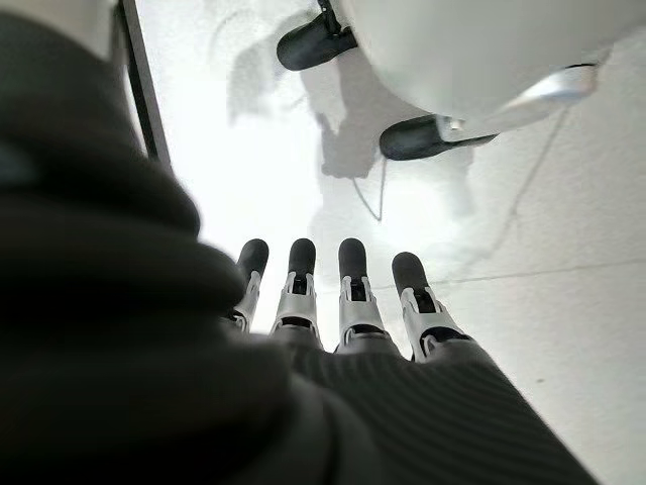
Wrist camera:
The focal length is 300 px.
Need depth of pixel (313, 70) from the camera. Answer in millimetres. 494 mm
i need the depth for pixel (278, 278)
Answer in millimetres. 572 mm
How long would a straight line from pixel (407, 193) to pixel (278, 278) be (millimetres)? 278 mm
What is the depth value of pixel (528, 158) (millimetres)? 476 mm
